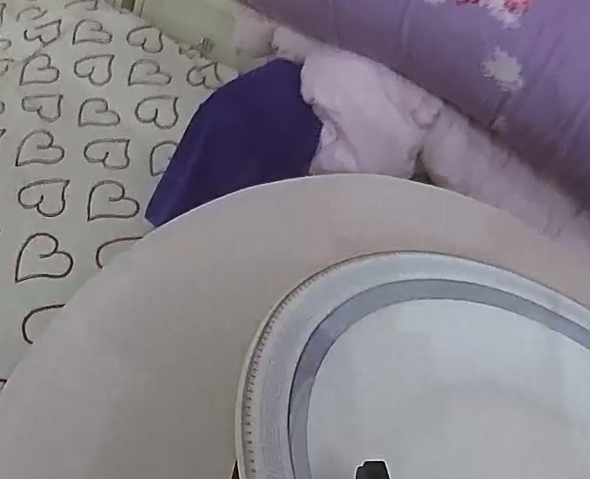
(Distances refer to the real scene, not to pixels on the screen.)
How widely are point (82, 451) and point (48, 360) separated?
0.194 ft

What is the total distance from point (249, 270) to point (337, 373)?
0.218 m

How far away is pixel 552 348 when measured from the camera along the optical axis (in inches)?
7.20

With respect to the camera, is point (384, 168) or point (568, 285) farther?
point (384, 168)

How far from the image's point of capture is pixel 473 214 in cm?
47.2

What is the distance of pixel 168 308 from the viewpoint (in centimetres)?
32.0

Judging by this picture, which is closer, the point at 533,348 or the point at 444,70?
the point at 533,348

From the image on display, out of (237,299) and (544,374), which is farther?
(237,299)

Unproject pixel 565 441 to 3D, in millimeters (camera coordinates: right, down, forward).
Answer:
(95, 68, 164)

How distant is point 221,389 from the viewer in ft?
0.960

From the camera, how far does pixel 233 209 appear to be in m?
0.387

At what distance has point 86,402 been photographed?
0.889ft

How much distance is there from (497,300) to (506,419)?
0.042m

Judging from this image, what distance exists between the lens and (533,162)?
0.703 meters

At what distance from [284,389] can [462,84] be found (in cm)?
63.1

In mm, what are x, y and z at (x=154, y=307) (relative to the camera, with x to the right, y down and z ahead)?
(-84, 39, 317)

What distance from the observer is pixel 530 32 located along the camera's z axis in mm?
594

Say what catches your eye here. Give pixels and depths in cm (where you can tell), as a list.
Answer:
- grey-banded plate (512, 462)
- round pale table (137, 393): 28.1 cm
- rolled purple quilt (564, 45): 58.7 cm
